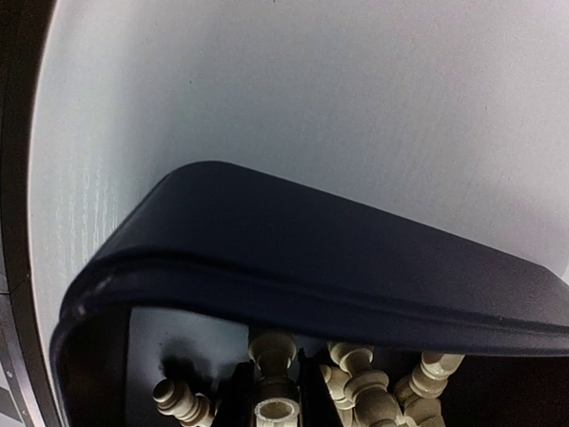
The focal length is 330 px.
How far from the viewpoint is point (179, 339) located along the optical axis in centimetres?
10.7

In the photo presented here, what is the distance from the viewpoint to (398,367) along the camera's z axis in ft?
0.405

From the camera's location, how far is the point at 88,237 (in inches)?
3.56

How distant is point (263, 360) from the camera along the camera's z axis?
9.3 centimetres

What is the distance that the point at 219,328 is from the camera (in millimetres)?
106

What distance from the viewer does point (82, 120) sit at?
0.078 metres

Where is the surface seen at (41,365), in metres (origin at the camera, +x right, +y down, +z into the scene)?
(-0.108, 0.068, 0.107)

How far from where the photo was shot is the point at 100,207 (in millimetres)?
88

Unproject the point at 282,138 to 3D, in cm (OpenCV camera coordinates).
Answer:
(-0.1, -2.0, 8.7)

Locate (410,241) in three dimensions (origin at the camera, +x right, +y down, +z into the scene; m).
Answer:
(0.031, 0.007, 0.076)

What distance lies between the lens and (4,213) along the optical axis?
0.073 metres

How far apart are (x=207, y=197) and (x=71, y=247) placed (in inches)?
2.54

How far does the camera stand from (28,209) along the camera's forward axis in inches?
3.32

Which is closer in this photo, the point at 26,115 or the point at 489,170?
the point at 26,115

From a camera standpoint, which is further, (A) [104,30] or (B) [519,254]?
(B) [519,254]

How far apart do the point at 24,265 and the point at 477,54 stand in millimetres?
165

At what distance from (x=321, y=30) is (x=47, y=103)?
0.264ft

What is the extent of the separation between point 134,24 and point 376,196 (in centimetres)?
8.5

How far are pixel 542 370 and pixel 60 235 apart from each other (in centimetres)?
21.2

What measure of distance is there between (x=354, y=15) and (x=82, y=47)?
7.5 cm

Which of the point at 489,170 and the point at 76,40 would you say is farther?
the point at 489,170
